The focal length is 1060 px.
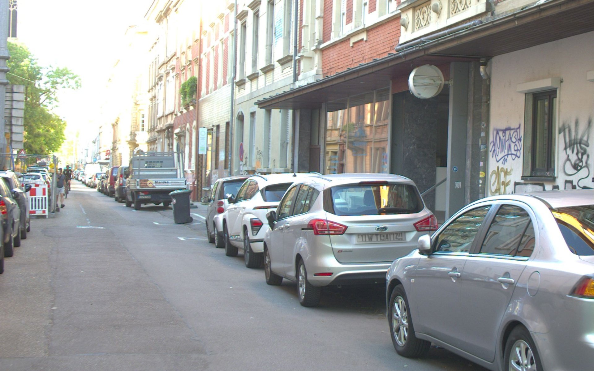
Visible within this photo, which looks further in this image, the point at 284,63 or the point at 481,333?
the point at 284,63

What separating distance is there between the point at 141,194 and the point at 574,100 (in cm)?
3344

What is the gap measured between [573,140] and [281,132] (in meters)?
21.3

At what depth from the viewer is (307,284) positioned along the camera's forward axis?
12.9m

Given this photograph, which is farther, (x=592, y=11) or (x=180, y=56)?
(x=180, y=56)

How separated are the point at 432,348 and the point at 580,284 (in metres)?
3.00

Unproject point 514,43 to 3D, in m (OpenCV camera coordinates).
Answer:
(3.14, -1.96, 15.16)

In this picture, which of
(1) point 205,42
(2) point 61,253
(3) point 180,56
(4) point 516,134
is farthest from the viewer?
(3) point 180,56

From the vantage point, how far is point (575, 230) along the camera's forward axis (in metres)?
6.63

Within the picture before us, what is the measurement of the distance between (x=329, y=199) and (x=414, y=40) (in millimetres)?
9471

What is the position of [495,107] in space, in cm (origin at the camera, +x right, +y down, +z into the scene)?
(326, -121, 1725)

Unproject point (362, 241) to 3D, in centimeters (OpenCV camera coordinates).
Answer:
(78, 69, 1225)

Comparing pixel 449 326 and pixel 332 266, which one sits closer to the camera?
pixel 449 326

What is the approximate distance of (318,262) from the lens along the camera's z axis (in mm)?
12339

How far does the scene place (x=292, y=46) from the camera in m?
34.0

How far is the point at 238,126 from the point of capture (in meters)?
45.8

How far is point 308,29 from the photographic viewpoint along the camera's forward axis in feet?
105

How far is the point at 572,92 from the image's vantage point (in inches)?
578

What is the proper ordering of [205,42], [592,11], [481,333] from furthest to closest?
[205,42] > [592,11] > [481,333]

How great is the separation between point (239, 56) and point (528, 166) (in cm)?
3077

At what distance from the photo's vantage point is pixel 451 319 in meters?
8.34

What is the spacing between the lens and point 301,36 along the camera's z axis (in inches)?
1288

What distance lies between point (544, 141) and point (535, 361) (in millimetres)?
9630
